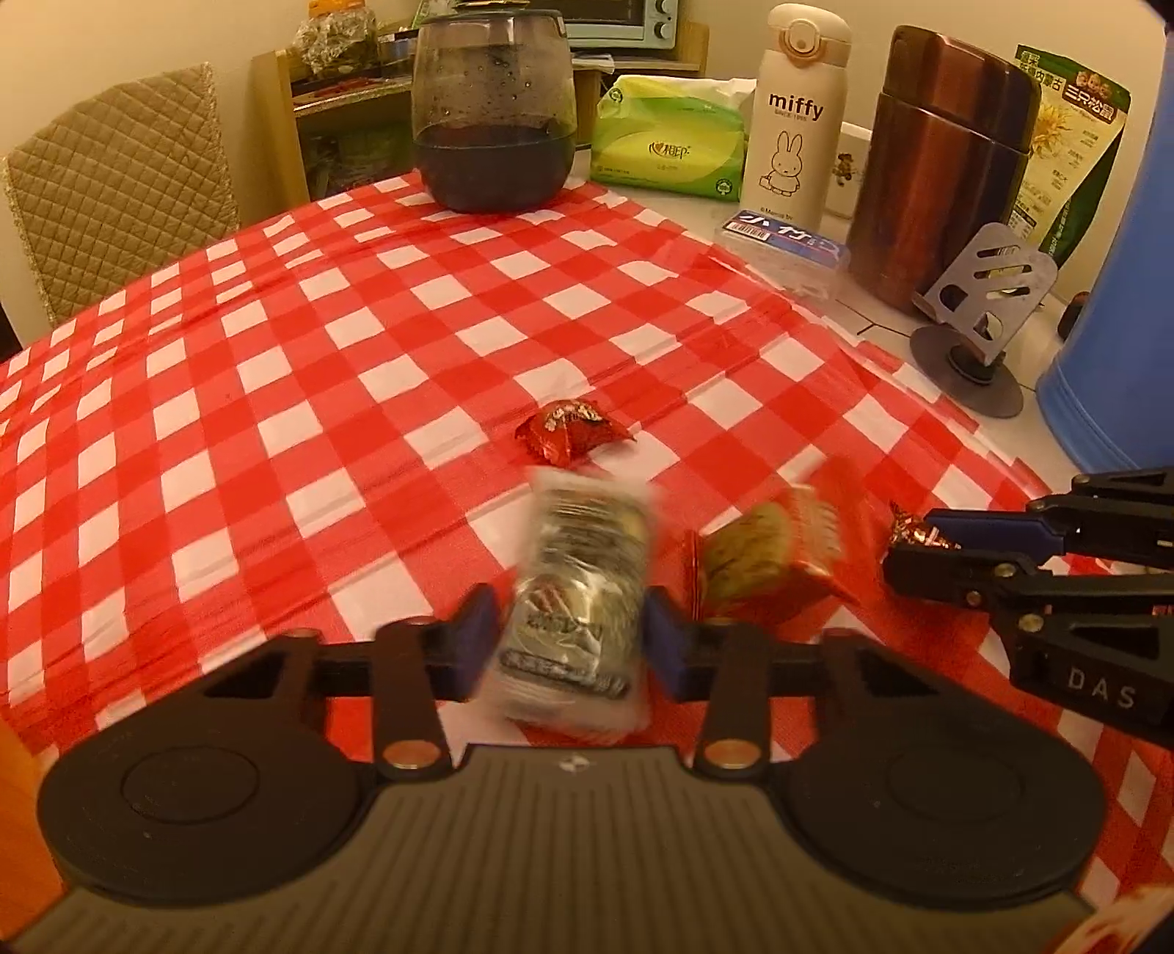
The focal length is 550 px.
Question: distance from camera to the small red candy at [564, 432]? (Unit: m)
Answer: About 0.207m from the camera.

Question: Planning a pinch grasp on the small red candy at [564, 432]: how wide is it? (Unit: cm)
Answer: I'd estimate 2.3cm.

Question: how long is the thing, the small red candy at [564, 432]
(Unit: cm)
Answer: About 3.3cm, I think.

